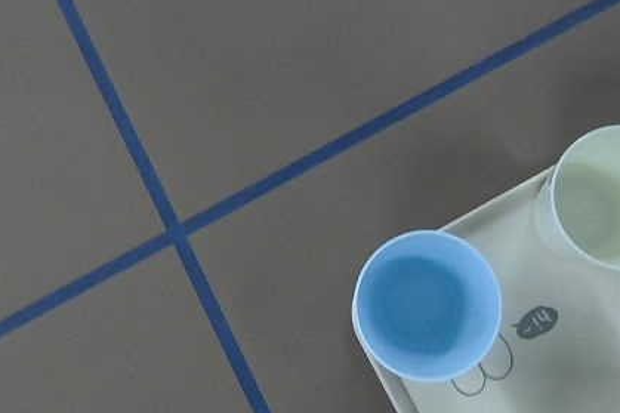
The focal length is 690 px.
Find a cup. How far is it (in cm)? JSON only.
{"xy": [426, 295], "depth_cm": 44.0}
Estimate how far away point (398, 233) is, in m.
0.452
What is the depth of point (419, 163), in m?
0.459
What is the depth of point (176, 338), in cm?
44.7
